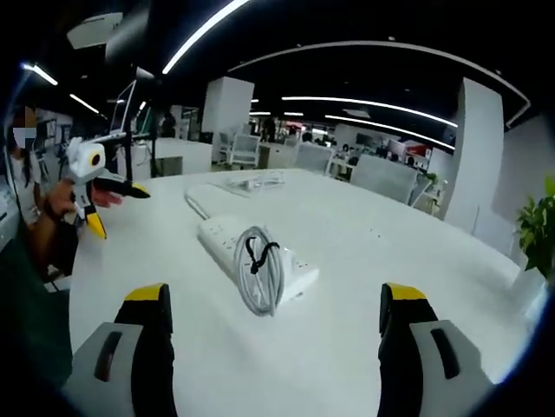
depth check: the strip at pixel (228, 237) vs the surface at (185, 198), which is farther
The surface at (185, 198), it's more distant.

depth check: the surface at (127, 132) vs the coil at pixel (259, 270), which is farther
The surface at (127, 132), it's more distant.

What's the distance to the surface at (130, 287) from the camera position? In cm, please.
Roughly 16.7cm from the viewpoint.

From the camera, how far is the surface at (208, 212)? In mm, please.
Around 408mm.

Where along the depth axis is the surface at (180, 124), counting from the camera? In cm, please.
It's 404.5cm away.

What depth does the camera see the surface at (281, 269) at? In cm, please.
Close to 11.5cm.

